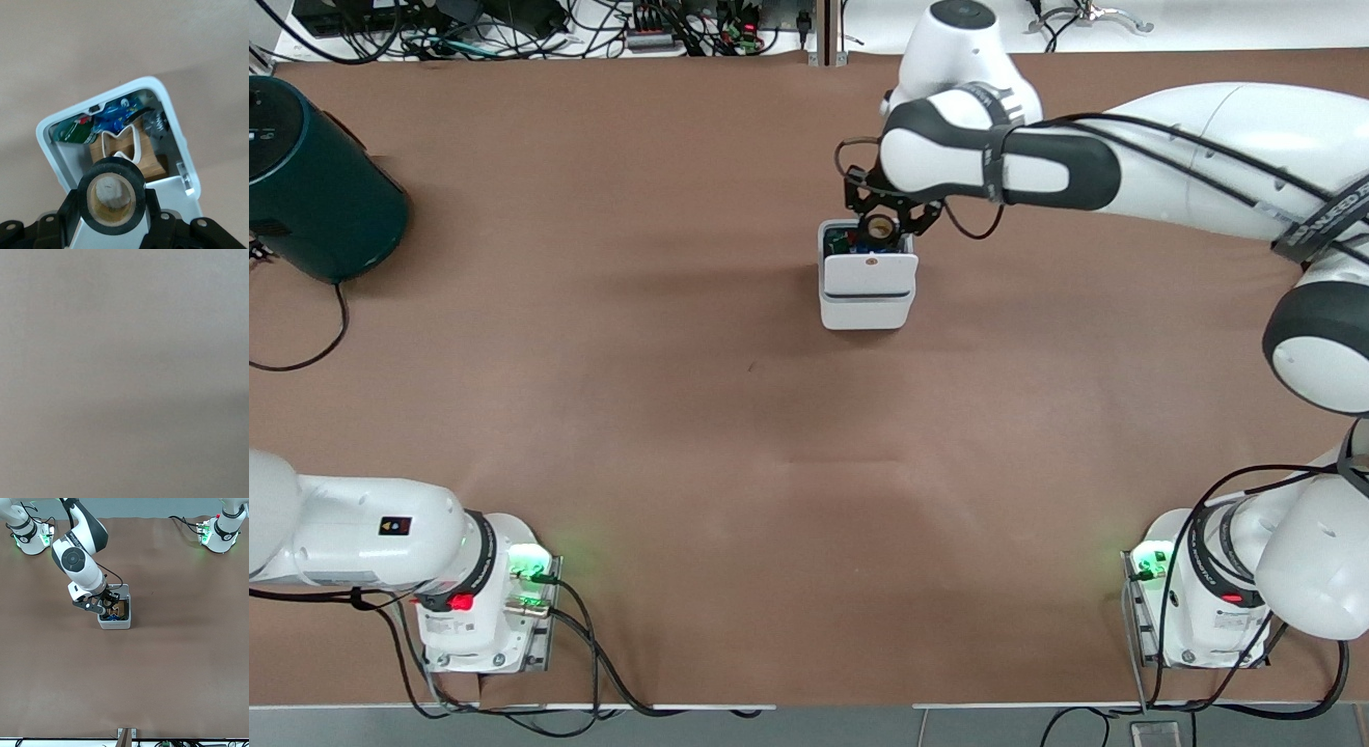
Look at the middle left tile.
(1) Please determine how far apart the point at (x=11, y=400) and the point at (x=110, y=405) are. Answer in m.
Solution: 0.145
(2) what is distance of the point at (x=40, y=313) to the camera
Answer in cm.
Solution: 59.4
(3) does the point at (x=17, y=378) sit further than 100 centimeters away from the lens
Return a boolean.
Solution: False
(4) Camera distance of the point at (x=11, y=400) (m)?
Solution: 0.604
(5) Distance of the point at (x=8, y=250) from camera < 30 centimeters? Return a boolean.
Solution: False
